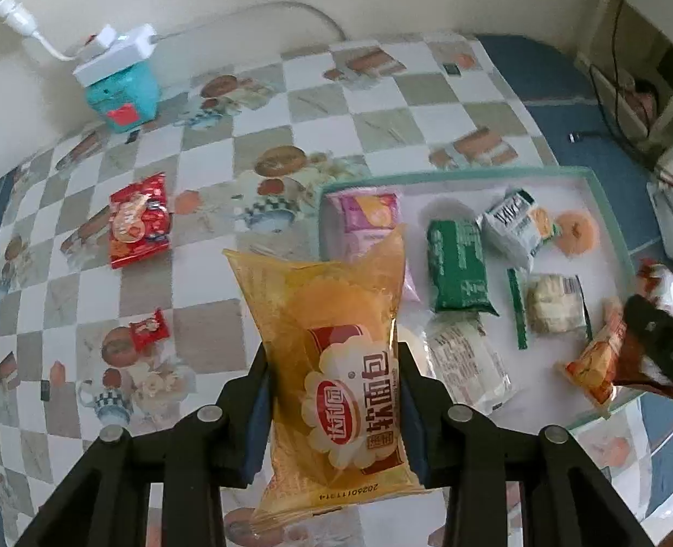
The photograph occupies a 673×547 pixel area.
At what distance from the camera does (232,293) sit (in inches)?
10.80

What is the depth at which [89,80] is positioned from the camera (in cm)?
27.6

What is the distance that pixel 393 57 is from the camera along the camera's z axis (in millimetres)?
363

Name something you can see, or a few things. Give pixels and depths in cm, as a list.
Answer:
- tray (456, 176): 27.4 cm
- red snack bag (139, 221): 27.3 cm
- small red candy (148, 327): 25.3 cm
- yellow soft-bread packet (332, 359): 9.2 cm
- white power strip (113, 59): 26.3 cm
- pink packet (366, 218): 24.6 cm

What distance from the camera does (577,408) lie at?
0.696 feet

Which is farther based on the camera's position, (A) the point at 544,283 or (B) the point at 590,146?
(B) the point at 590,146

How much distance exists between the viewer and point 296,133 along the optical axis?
1.082ft

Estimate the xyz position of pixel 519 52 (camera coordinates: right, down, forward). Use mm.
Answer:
(286, -340, 374)

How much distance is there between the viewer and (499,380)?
0.214 meters

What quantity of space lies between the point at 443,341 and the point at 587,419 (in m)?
0.153

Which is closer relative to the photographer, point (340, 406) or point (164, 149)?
point (340, 406)

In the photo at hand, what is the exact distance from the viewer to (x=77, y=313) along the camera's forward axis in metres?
0.277

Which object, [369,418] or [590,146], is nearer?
[369,418]

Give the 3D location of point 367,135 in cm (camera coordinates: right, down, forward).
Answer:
(3.2, -14.1, 32.2)

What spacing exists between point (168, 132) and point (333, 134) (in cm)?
21.1

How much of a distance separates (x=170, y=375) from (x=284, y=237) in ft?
0.518

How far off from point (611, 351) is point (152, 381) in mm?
390

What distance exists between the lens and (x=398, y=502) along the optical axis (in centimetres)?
20.7
